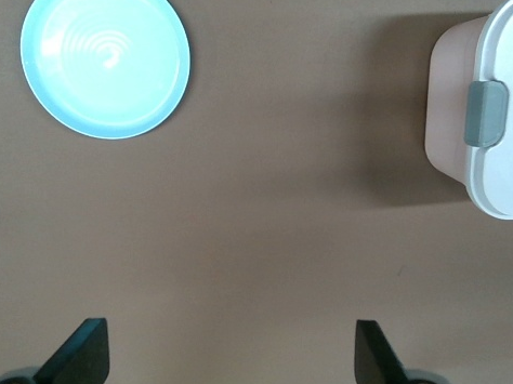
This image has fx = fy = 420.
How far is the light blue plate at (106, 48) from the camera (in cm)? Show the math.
Real size ≈ 18.4 cm
Edges: (22, 54), (188, 54)
Size in pixels = 188 - 22 = 166 px
Distance from the camera = focal length × real size / size in pixels = 420 × 18.4 / 166 = 46.6 cm
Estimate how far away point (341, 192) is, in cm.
58.1
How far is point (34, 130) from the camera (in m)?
0.500
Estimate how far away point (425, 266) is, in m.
0.635
